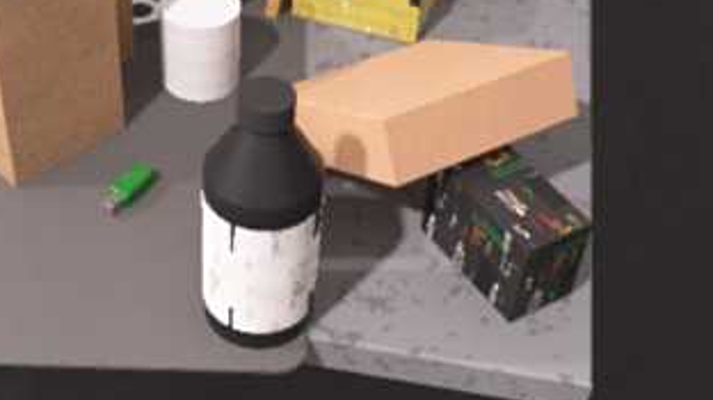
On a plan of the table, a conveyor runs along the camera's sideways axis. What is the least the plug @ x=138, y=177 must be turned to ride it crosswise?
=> 24 degrees
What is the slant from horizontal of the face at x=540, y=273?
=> 90 degrees
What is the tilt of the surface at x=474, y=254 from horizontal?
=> 90 degrees
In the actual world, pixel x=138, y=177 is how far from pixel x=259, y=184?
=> 18.2 centimeters
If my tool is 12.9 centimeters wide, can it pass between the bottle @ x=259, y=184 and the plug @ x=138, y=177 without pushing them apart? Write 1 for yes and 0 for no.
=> 0
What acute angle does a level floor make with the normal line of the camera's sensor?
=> 43 degrees
